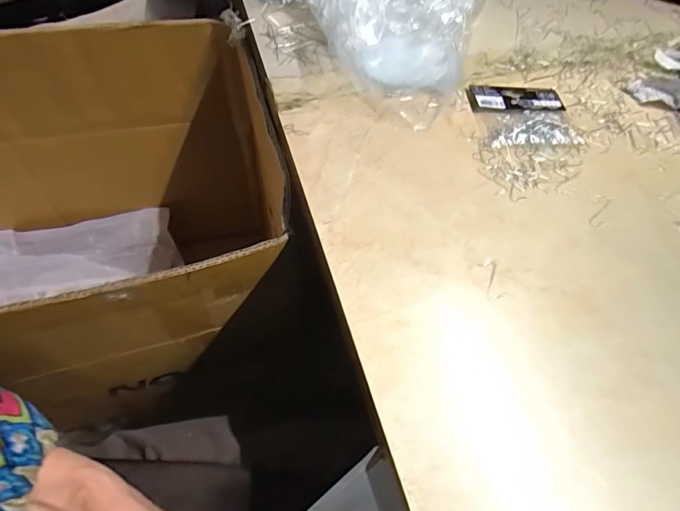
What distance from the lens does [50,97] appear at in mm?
575

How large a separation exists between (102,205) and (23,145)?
6.11 inches

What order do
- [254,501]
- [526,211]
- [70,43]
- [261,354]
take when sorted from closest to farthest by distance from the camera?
[526,211]
[254,501]
[70,43]
[261,354]

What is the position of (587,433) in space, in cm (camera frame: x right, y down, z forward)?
(16.5, 11.8, 29.2)

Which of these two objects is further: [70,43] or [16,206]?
[16,206]

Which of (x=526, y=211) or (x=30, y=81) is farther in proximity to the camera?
(x=30, y=81)

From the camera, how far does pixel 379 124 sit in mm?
435

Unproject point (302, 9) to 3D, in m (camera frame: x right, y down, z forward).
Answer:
(-0.046, -0.297, 0.530)

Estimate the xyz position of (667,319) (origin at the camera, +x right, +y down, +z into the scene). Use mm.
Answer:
(254, 49, 341)

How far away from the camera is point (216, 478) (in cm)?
42.6

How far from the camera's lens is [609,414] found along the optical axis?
0.980 feet

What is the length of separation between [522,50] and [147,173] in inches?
23.24

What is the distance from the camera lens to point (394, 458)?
0.277 meters

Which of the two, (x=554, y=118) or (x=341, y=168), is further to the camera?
(x=554, y=118)

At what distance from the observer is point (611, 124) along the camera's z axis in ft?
1.522

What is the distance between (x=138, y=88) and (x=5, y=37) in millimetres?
145

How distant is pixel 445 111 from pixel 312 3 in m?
0.210

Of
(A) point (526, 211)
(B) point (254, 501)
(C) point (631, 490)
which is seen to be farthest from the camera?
(B) point (254, 501)

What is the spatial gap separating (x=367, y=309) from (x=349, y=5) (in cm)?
31.6

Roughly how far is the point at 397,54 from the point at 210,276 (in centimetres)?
33.1

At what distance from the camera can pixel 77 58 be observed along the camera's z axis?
1.754ft

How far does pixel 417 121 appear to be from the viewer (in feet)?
1.434

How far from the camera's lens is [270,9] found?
20.53 inches
